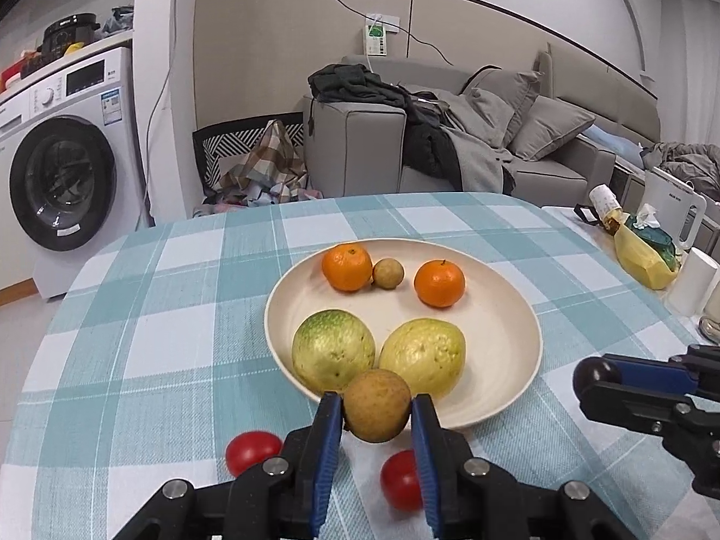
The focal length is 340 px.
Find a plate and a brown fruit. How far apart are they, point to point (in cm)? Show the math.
Plate: at (495, 319), depth ≈ 26.1 cm
Brown fruit: at (377, 398), depth ≈ 11.5 cm
Offset across the image ≈ 10.0 cm
Depth offset = 26.1 − 11.5 = 14.6 cm
Straight-line distance = √(offset across the image² + depth offset²) = √(10.0² + 14.6²) = 17.7 cm
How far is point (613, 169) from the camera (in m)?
1.202
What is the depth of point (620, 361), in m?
0.135
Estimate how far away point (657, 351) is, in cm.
24.9
